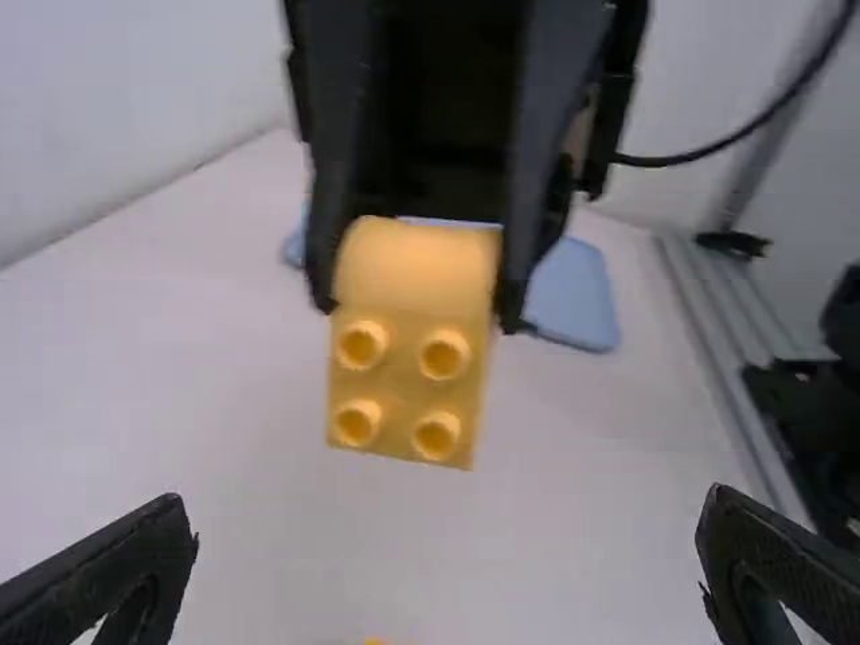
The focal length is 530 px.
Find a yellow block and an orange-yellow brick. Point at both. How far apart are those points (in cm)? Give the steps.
Yellow block: at (410, 282), depth ~ 9.9 cm
Orange-yellow brick: at (410, 398), depth ~ 10.1 cm
Difference across the image ~ 2.2 cm
Depth difference = 10.1 - 9.9 = 0.2 cm
Straight-line distance = sqrt(difference across the image**2 + depth difference**2) = sqrt(2.2**2 + 0.2**2) = 2.2 cm
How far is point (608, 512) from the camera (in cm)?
38.3
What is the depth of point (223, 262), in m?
0.535
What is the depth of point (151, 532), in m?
0.082
